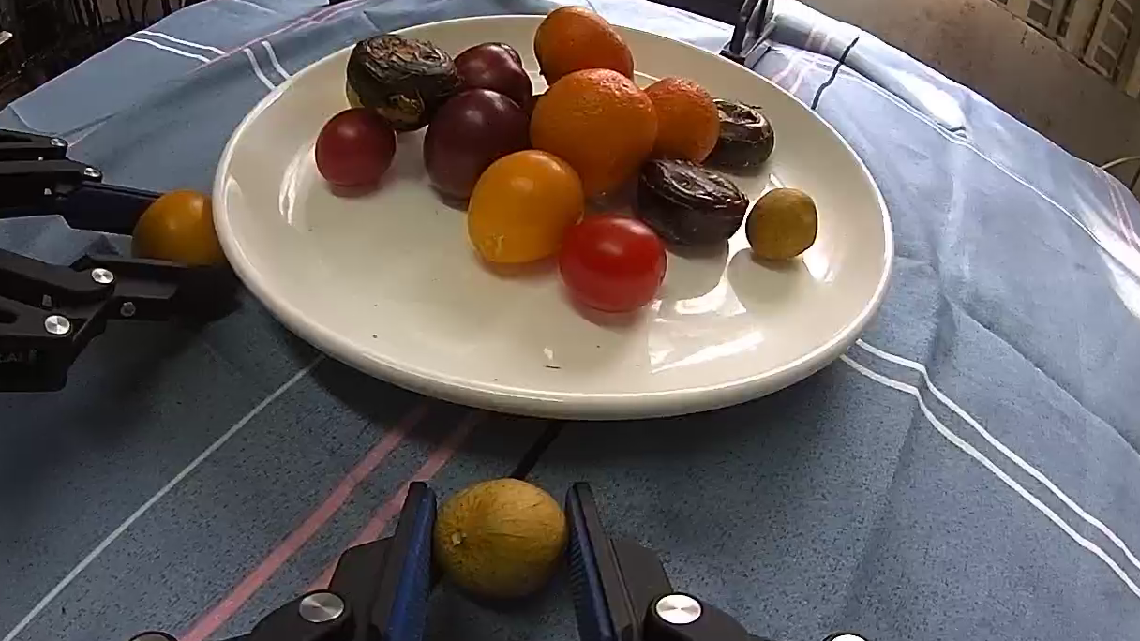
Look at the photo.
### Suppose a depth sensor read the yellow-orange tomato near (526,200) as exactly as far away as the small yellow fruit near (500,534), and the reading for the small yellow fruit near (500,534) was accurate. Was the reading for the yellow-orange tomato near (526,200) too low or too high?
too low

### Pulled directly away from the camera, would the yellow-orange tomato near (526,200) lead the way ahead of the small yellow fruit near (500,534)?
yes

